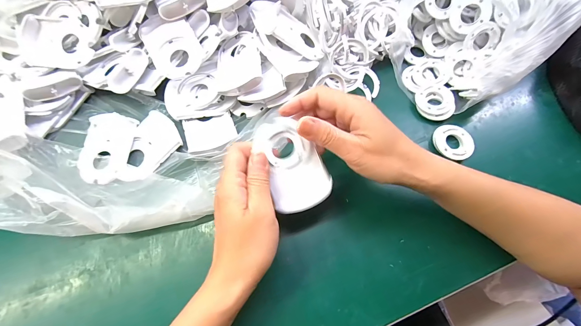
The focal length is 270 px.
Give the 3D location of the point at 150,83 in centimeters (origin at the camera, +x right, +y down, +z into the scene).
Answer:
(-16.9, -9.6, 32.8)

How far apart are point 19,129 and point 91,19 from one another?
0.15 m

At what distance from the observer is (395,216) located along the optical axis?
0.974 feet

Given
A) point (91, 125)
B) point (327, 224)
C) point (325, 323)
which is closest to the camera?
point (325, 323)

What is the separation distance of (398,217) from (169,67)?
316mm

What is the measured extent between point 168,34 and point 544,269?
0.46 m

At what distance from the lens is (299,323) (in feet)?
0.84

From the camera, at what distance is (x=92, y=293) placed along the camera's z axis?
263mm

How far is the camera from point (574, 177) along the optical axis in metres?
0.33

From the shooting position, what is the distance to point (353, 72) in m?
0.36

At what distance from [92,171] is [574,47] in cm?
62.2

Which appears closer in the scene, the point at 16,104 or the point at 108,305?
the point at 108,305

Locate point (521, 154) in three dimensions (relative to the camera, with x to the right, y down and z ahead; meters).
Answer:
(0.284, -0.010, 0.332)

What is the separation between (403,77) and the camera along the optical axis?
37.0cm

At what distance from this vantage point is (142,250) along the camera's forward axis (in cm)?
28.0

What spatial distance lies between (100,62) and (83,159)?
128mm

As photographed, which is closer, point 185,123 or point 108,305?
point 108,305

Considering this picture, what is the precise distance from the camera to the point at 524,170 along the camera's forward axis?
324mm

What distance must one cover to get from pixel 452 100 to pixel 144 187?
378 mm

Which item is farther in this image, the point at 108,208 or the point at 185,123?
the point at 185,123

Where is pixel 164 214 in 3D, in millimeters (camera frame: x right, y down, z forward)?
(-126, 51, 270)

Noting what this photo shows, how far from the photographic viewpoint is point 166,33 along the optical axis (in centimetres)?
32.3

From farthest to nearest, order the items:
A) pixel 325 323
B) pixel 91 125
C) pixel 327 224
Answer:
1. pixel 91 125
2. pixel 327 224
3. pixel 325 323
